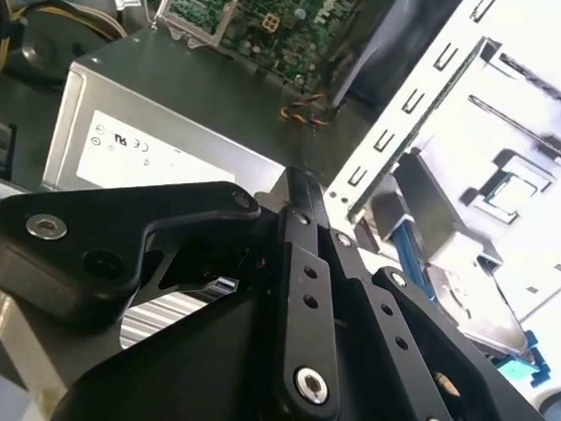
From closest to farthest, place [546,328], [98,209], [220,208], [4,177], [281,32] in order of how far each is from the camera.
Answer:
[98,209]
[220,208]
[4,177]
[281,32]
[546,328]

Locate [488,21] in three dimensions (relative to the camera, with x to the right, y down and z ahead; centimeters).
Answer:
(8.5, -7.7, 15.9)

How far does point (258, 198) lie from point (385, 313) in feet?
0.185

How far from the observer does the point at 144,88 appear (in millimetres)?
203

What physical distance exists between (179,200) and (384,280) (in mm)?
60

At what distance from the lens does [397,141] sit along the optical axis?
188mm

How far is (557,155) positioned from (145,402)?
0.401m

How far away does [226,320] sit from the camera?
0.077 meters

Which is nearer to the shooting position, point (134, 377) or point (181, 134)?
point (134, 377)

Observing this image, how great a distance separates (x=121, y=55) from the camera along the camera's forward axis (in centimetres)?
22.0

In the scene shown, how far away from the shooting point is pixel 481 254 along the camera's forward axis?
38.1 centimetres

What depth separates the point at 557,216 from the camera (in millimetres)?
409

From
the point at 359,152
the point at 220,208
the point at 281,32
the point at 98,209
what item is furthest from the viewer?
the point at 281,32

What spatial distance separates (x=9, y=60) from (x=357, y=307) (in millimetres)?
360

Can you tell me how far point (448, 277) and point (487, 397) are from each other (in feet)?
0.886

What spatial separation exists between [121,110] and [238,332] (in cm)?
16.1

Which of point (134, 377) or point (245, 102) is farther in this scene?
point (245, 102)

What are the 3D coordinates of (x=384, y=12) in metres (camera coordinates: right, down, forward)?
(0.048, -0.092, 0.182)

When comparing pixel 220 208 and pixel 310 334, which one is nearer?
pixel 310 334

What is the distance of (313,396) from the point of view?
0.061 m

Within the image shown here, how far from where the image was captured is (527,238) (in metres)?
0.425

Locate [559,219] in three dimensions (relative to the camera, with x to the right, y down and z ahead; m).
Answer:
(0.292, 0.009, 0.411)

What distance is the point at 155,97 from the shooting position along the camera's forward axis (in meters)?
0.201
